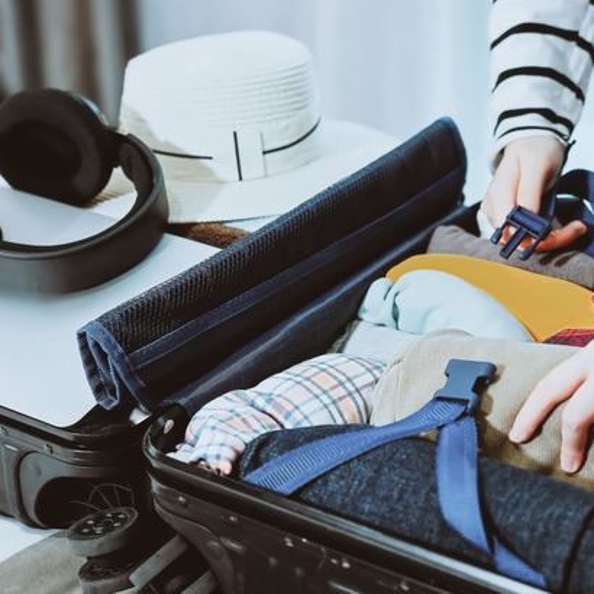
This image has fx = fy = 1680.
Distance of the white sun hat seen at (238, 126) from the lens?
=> 5.0 feet.
